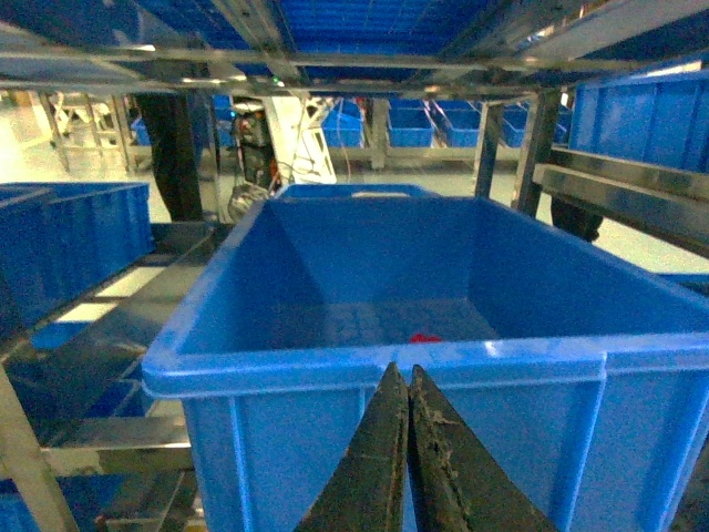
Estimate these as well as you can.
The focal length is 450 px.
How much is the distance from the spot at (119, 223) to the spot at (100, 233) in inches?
About 3.2 inches.
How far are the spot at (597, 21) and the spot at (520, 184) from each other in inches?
About 22.1 inches.
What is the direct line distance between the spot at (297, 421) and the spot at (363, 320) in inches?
About 16.6 inches.
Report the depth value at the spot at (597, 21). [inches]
About 16.9 inches.
